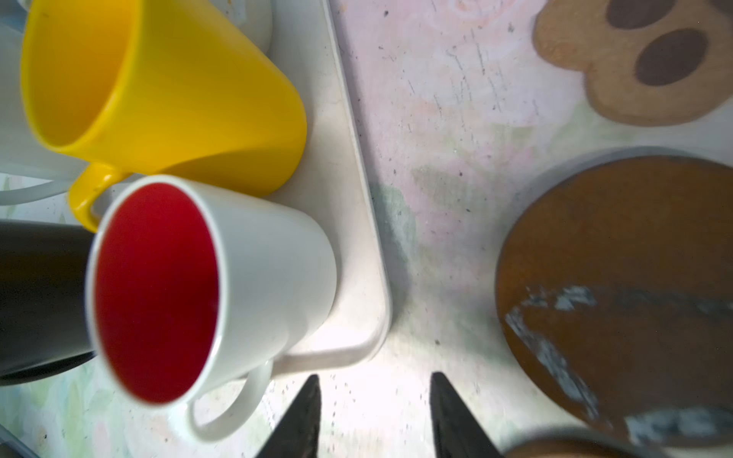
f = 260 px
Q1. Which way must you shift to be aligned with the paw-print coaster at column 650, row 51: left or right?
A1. Right.

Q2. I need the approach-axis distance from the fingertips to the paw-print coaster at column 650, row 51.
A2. 7.5 cm.

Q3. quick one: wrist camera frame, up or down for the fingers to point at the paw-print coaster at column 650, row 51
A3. Up.

